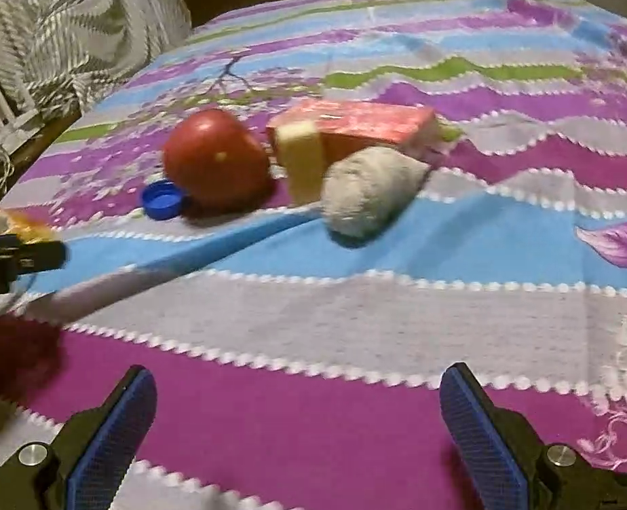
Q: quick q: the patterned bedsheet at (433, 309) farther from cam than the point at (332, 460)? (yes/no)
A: yes
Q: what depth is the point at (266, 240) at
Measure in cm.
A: about 23.9 cm
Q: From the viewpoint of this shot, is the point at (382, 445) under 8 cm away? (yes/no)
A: no
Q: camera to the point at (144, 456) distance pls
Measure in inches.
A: about 5.7 in
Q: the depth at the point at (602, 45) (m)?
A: about 0.369 m
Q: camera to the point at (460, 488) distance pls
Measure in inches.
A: about 4.5 in
